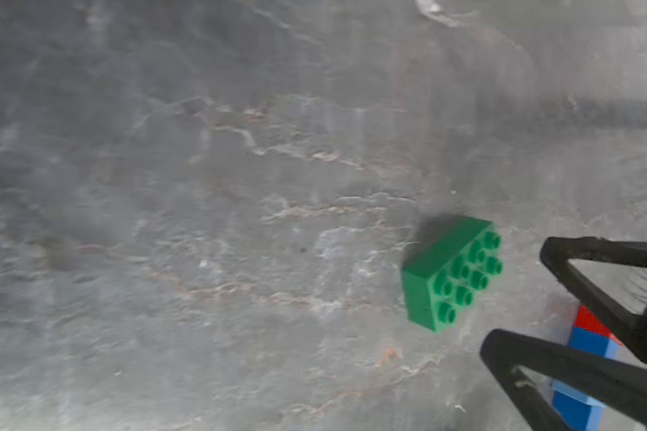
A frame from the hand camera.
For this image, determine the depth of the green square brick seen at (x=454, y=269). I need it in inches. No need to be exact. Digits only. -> 9
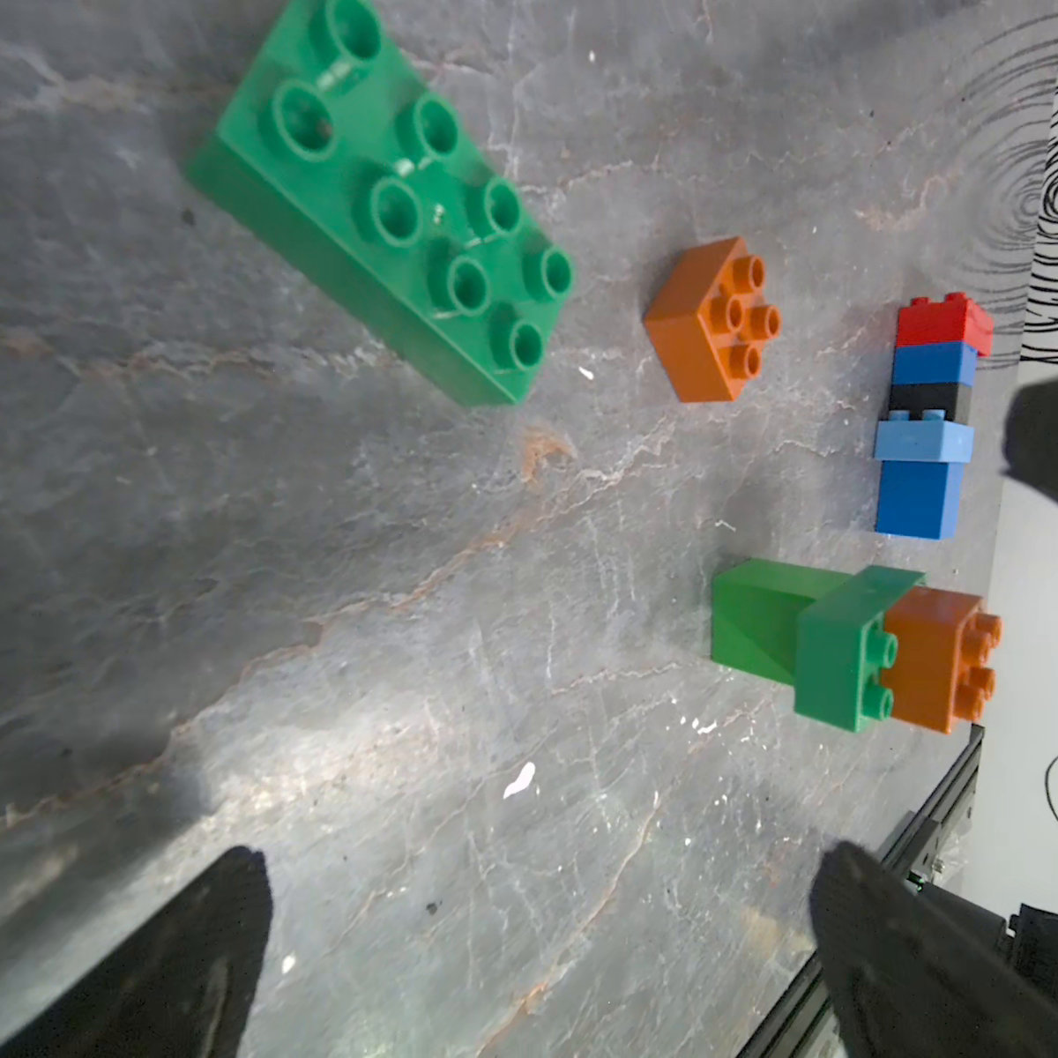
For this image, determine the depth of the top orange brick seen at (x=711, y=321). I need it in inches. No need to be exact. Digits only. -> 6
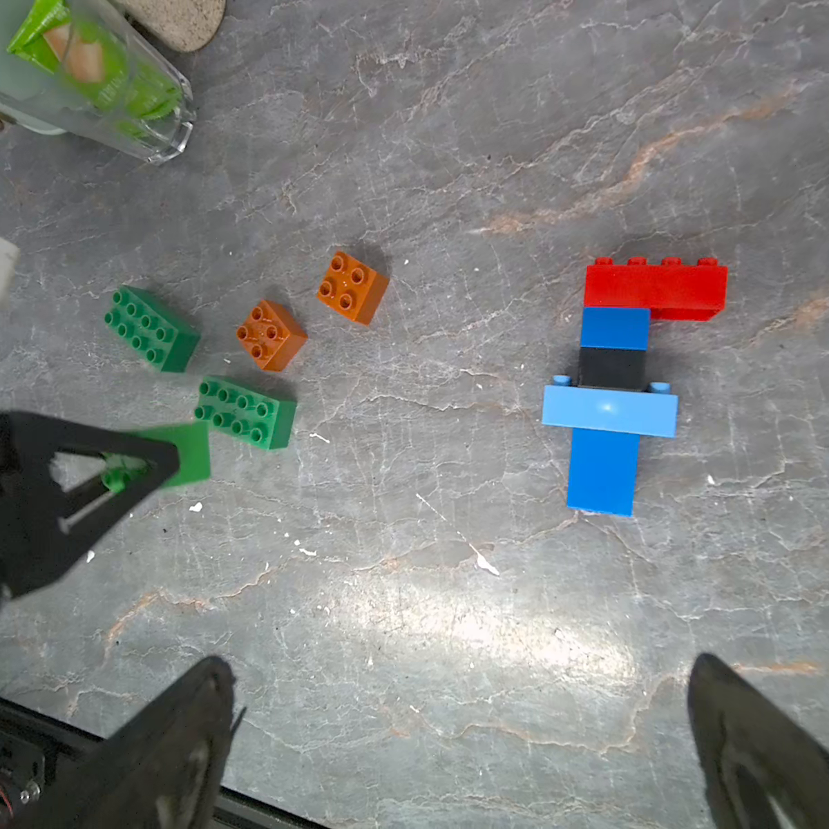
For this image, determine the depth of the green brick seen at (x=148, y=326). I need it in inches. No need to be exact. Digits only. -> 13
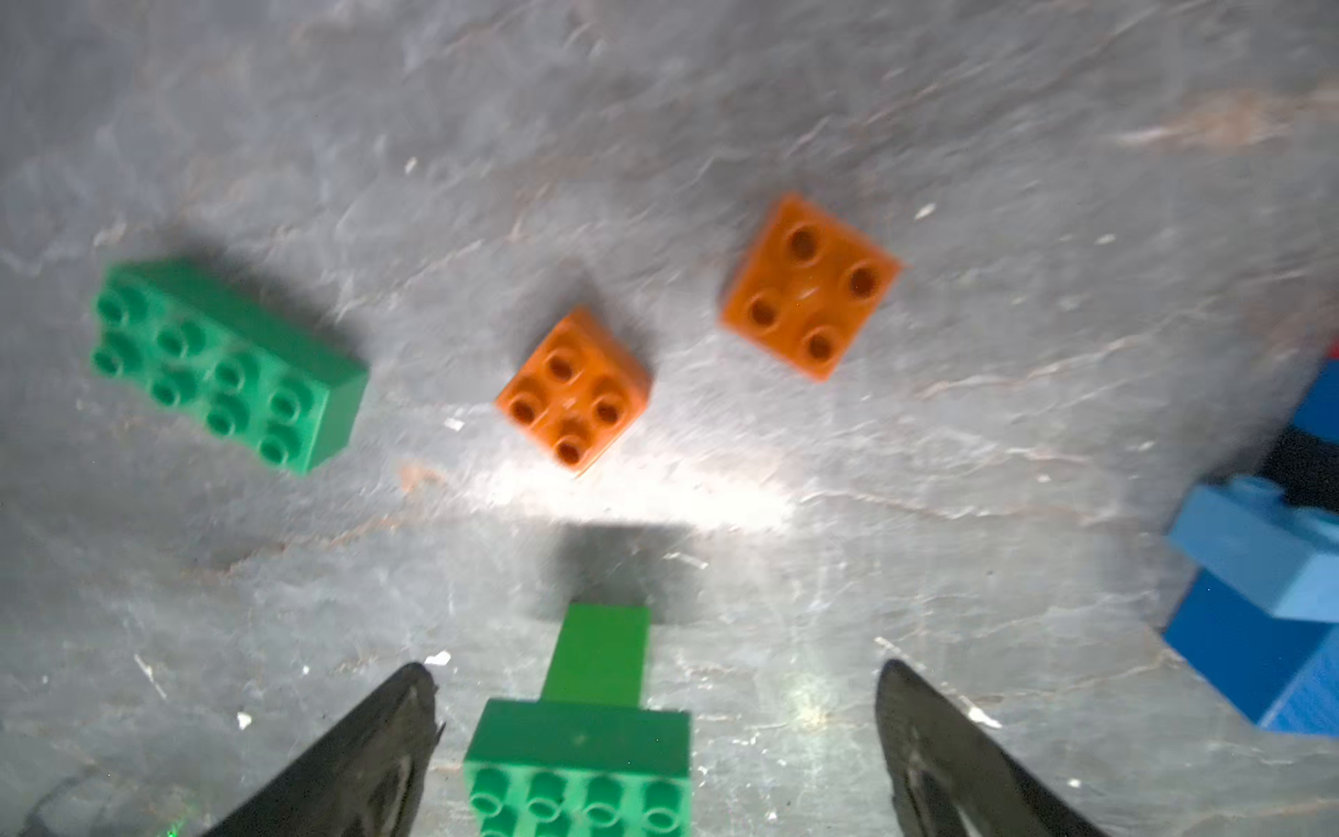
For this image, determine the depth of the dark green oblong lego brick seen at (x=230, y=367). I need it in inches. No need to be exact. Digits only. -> 5
